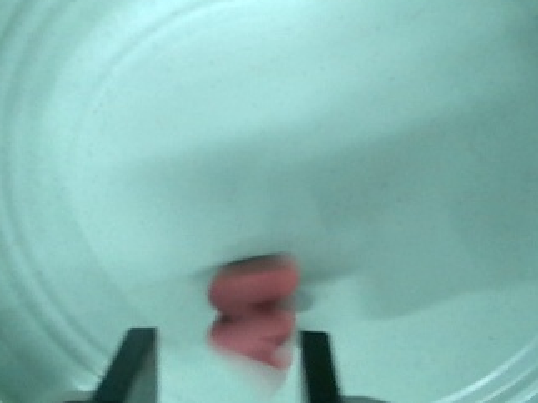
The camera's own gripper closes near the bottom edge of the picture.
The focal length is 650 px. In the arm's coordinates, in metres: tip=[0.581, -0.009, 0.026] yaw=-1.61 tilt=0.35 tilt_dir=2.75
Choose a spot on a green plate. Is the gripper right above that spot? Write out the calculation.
Green plate: pixel (330, 30)
Going straight down, the gripper lands at: (238, 333)
Gap right in the picture ≈ 0.024 m
Gap up in the picture ≈ 0.086 m
Picture right, in the arm's axes = (cos(yaw), sin(yaw)) = (cos(-1.61), sin(-1.61)) = (-0.039, -0.999)
Picture up, in the arm's axes = (-sin(yaw), cos(yaw)) = (0.999, -0.039)
Move = gap right × picture right + gap up × picture up = 0.024 × (-0.039, -0.999) + 0.086 × (0.999, -0.039) = (0.085, -0.027) m
Target = tip + move = (0.581, -0.009) + (0.085, -0.027) = (0.666, -0.036) m
Distance to move = √(0.085² + (-0.027)²) = 0.089 m
Lined up (within 0.02 m)? 0.089 ≥ 0.02, so no
